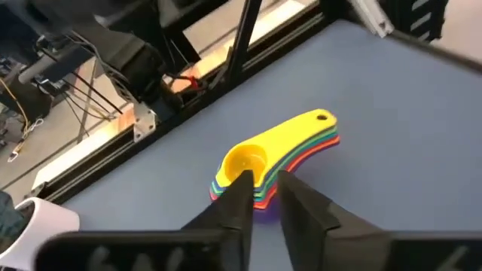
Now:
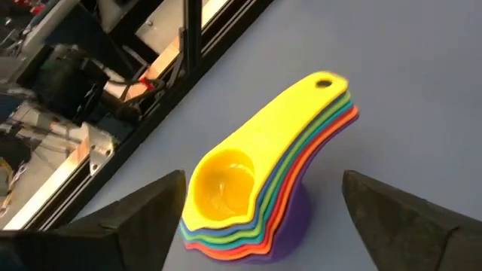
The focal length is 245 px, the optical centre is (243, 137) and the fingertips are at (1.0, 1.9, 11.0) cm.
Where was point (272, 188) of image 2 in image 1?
[275, 172]
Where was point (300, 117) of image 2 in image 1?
[302, 134]
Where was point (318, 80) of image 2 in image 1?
[319, 114]
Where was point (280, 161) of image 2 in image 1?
[283, 158]
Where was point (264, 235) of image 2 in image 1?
[265, 197]
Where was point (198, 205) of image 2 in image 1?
[227, 172]
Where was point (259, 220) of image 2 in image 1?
[264, 188]
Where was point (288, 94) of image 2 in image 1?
[298, 119]
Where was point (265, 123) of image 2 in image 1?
[279, 134]
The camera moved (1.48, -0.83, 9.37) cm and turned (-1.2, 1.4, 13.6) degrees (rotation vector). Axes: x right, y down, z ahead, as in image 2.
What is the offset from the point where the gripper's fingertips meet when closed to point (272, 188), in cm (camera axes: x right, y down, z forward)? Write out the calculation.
Same point in image 1: (275, 172)
Lens distortion: small
Without the rotation = (275, 172) rotated by (1.2, -1.4, -13.6) degrees = (276, 159)
Disparity in y = 159 - 188 = -29 px
Pixels from centre = 159 - 137 = 22 px
Depth = (focal length · move down - pixels from centre · move ahead) / disparity = (245 · (-0.83) - 22 · 9.37) / (-29) = (-203.35 - 206.14) / (-29) = -409.49 / (-29) = 14.1 cm
Right of the camera = (x - centre x) · depth / focal length = (272 - 243) · 14.1 / 245 = 1.7 cm
Down from the camera = (y - centre y) · depth / focal length = (188 - 137) · 14.1 / 245 = 2.9 cm
Offset = (right, down, depth) - fingertips = (1.7, 2.9, 14.1) - (1.0, 1.9, 11.0) = (0.7, 1.0, 3.1) cm
Between the fingers? no
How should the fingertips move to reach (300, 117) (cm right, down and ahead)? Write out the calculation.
Same point in image 1: (302, 134)
Lens distortion: small
Without the rotation = (302, 134) rotated by (1.2, -1.4, -13.6) degrees = (293, 116)
Disparity in x = 293 - 300 = -7 px, too small to triangulate
Estimated depth ≈ 15.1 cm
Right of the camera = (x - centre x) · depth / focal length = (300 - 243) · 15.1 / 245 = 3.5 cm
Down from the camera = (y - centre y) · depth / focal length = (117 - 137) · 15.1 / 245 = -1.2 cm
Offset = (right, down, depth) - fingertips = (3.5, -1.2, 15.1) - (1.0, 1.9, 11.0) = (2.5, -3.1, 4.1) cm
Between the fingers? no
